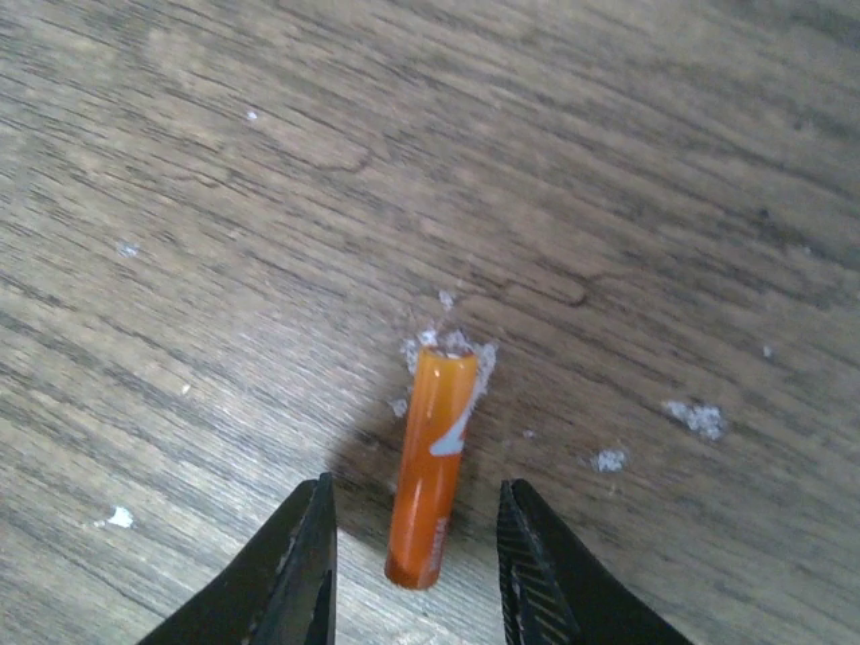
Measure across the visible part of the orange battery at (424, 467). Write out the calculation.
True span: about 1.0 cm
Edges: (400, 463), (457, 474)
Apparent span = sqrt((457 - 400)^2 + (474 - 463)^2) = 58 px
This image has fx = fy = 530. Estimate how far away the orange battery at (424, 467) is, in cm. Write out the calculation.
Depth = focal length * true span / apparent span = 530 * 1.0 / 58 = 9.1 cm
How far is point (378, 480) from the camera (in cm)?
10.0
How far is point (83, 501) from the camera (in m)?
0.11
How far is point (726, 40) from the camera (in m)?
0.08
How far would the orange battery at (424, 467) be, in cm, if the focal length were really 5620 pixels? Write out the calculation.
Depth = focal length * true span / apparent span = 5620 * 1.0 / 58 = 96.9 cm
